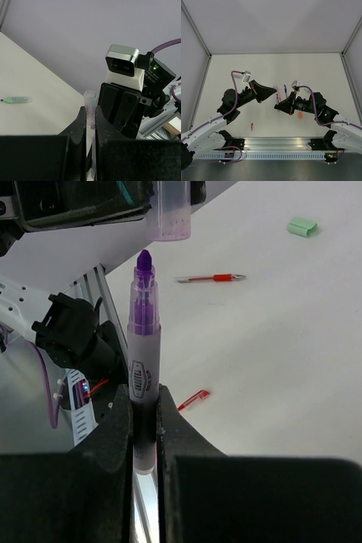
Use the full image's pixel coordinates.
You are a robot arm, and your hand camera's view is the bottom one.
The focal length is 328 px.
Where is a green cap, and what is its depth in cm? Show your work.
Pixel: (302, 228)
Edges: (289, 222), (315, 231)
Apparent size = √((315 − 289)² + (231 − 222)²) = 28 px
Actual size ≈ 4.1 cm
Distance = focal length × actual size ÷ apparent size = 328 × 4.1 ÷ 28 = 48.0 cm
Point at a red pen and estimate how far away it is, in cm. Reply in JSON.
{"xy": [211, 279], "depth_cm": 53.6}
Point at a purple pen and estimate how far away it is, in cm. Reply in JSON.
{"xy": [143, 340], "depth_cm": 10.2}
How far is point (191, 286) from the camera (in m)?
0.558
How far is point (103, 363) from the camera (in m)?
0.506
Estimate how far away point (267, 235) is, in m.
0.529
